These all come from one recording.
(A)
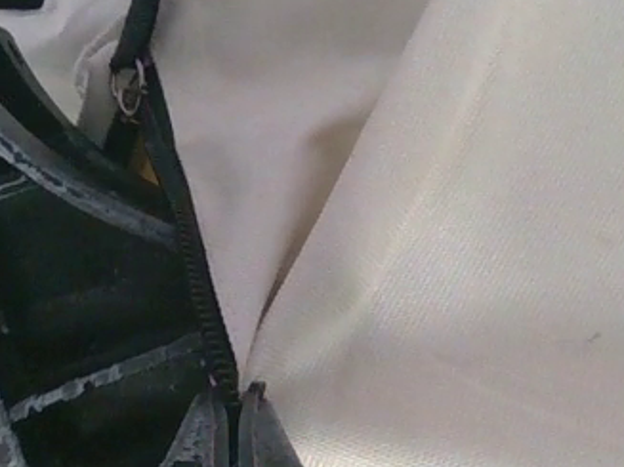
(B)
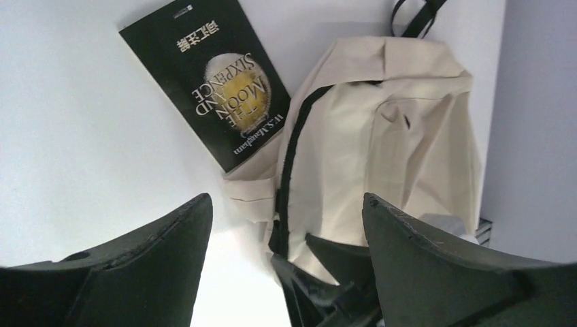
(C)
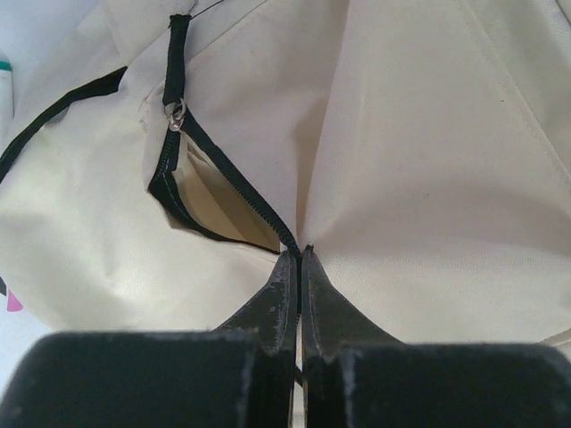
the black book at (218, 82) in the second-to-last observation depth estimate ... 0.284 metres.
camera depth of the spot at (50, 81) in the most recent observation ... 0.268 metres.
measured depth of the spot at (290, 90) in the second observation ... 0.335 metres.
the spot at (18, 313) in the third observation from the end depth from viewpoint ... 0.153 metres.
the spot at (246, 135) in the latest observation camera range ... 0.240 metres.
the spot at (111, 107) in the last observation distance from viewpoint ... 0.255 metres.
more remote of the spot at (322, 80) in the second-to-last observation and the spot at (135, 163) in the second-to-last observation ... The spot at (322, 80) in the second-to-last observation.
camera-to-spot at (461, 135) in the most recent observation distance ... 0.209 metres.
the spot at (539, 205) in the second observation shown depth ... 0.618 metres.
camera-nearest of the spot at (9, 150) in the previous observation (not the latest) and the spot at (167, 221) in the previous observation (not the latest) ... The spot at (167, 221) in the previous observation (not the latest).
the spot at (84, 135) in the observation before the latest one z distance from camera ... 0.239 metres.
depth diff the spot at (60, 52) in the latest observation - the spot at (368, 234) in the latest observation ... 0.055 metres.
